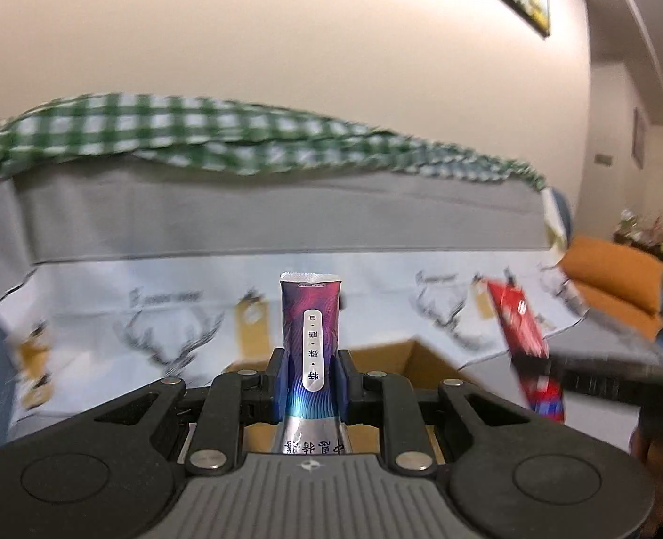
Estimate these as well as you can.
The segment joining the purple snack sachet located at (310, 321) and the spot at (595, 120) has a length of 3.074 metres.
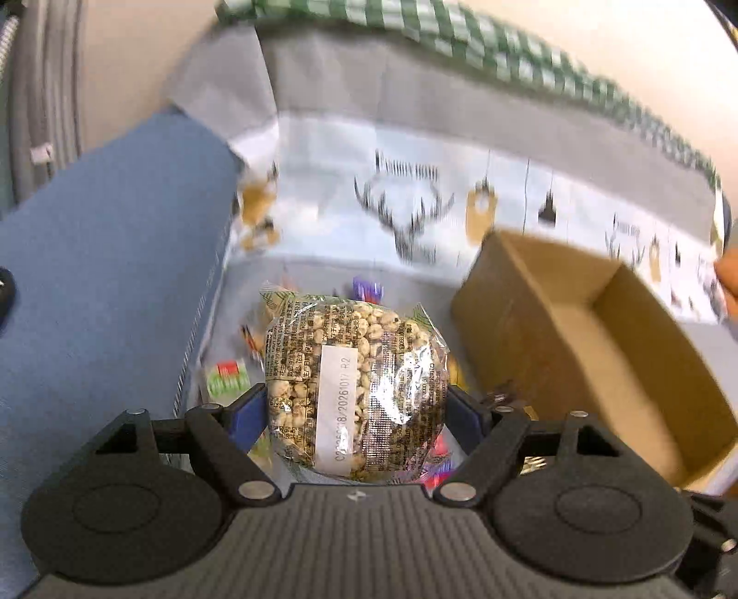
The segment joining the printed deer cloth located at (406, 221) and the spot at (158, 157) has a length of 0.417 metres.
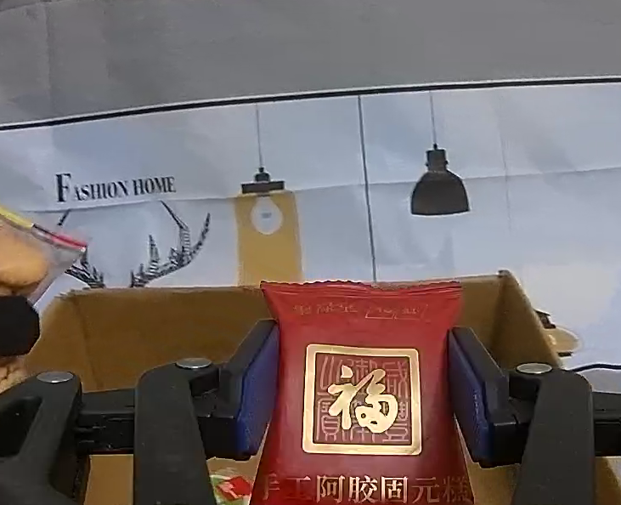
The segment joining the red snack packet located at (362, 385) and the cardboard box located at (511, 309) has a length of 0.246 metres.
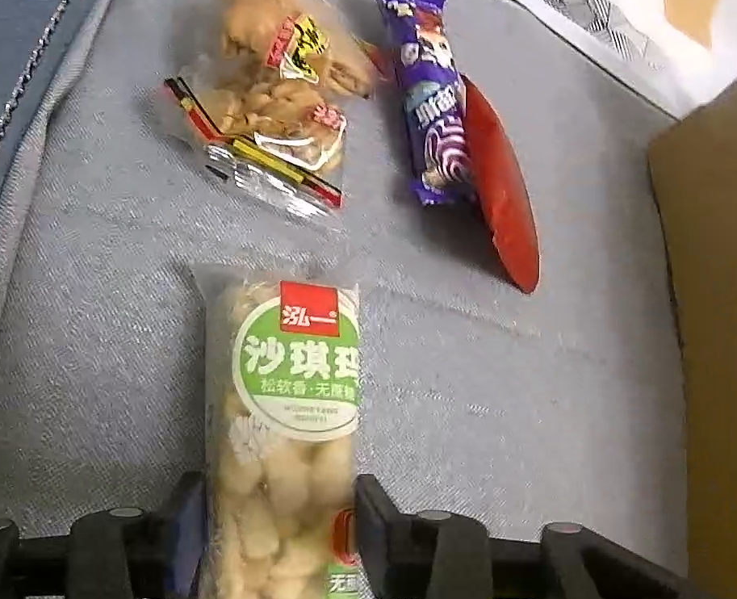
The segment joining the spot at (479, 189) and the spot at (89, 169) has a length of 0.141 metres.
